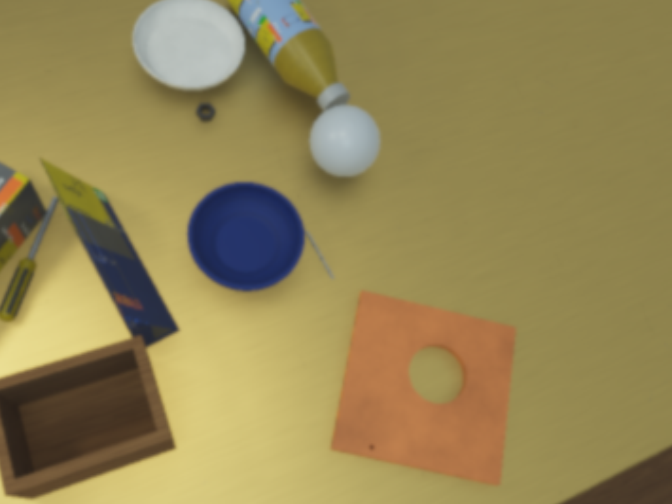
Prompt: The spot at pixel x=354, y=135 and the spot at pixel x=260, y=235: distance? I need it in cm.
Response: 12.6cm.

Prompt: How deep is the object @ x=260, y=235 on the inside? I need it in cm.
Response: 2.3cm.

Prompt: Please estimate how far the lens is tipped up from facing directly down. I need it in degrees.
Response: 24 deg.

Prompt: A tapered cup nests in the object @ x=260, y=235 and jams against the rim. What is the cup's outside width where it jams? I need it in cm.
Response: 9.6cm.

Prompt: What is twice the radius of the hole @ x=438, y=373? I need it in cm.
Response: 5.4cm.

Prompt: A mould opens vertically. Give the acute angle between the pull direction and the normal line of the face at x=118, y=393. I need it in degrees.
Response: 0 deg.

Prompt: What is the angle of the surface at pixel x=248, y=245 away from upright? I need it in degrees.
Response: 90 deg.

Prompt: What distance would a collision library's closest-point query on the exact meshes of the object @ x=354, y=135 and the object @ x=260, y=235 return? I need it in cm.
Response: 4.8cm.

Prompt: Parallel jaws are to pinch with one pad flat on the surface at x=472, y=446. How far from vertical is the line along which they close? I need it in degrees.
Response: 0 deg.

